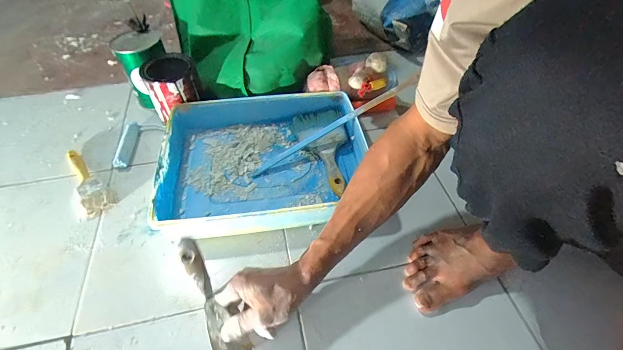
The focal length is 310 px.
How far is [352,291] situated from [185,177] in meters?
0.360

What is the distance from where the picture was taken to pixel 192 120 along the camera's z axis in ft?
2.031

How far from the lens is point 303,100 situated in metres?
0.645

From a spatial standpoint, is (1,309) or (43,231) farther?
(43,231)

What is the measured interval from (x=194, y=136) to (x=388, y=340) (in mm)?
504

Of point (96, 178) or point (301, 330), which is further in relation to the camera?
point (96, 178)

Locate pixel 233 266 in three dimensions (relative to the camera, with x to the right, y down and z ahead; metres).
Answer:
(-0.121, 0.141, 0.482)

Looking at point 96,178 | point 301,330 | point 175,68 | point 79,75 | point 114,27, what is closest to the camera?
point 301,330

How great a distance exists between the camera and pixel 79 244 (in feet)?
1.643

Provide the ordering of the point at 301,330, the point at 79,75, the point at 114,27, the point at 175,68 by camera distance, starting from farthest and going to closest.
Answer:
the point at 114,27 → the point at 79,75 → the point at 175,68 → the point at 301,330

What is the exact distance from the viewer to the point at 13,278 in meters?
0.465

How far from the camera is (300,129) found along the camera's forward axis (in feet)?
2.204

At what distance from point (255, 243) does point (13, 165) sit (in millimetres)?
534

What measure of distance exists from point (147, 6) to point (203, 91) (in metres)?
0.850

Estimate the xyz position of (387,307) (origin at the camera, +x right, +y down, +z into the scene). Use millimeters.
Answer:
(108, 188, 445)

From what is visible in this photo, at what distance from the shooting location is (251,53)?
64.7 centimetres

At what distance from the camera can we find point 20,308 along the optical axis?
43.9 centimetres

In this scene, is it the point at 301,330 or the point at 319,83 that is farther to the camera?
the point at 319,83

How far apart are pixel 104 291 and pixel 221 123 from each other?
1.163ft

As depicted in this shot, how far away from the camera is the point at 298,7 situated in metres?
0.661

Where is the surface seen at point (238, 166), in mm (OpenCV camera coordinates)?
(-140, -17, 598)

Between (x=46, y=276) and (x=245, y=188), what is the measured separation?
32.0 cm

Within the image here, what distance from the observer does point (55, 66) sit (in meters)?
0.819
